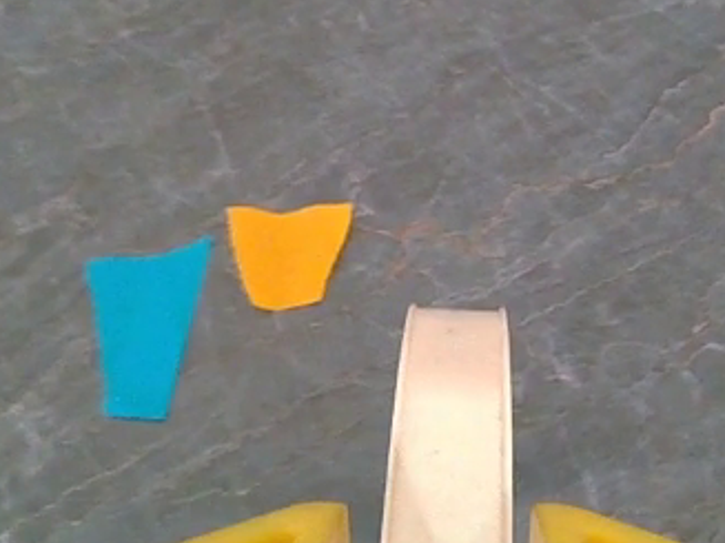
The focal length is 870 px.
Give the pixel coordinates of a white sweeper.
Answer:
(453,404)

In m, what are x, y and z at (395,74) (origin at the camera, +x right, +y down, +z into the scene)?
(0.015, -0.089, 0.385)

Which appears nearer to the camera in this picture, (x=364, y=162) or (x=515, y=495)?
(x=515, y=495)

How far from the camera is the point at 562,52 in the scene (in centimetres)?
38.7

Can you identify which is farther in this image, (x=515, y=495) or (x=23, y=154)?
(x=23, y=154)

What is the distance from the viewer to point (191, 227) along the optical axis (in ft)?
1.145

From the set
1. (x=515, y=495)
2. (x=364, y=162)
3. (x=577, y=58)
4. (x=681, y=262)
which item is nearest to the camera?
(x=515, y=495)

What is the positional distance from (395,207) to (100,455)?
14.1 cm

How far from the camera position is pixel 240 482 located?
0.297 metres

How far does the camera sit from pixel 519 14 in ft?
1.313

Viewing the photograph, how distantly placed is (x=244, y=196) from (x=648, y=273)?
0.535 feet

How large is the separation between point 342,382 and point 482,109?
0.138 meters

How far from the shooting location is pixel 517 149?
360mm

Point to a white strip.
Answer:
(453, 451)

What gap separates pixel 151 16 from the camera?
0.410 m

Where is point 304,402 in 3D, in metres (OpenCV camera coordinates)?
(-0.020, 0.045, 0.310)

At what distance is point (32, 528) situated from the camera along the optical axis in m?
0.294

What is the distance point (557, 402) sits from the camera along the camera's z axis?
30.4 cm

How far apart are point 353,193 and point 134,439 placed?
12.4 centimetres
